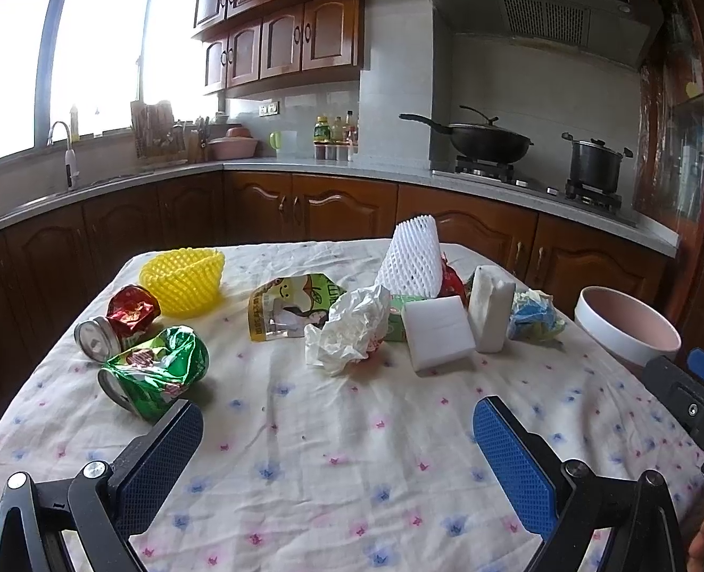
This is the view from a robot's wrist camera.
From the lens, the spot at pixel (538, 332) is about 13.1 in away.
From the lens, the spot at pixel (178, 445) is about 3.2 in away.
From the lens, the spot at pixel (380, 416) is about 9.2 in away.
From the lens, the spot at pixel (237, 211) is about 57.3 in away.
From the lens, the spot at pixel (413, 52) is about 42.9 in away.
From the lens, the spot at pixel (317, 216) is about 48.8 in away.
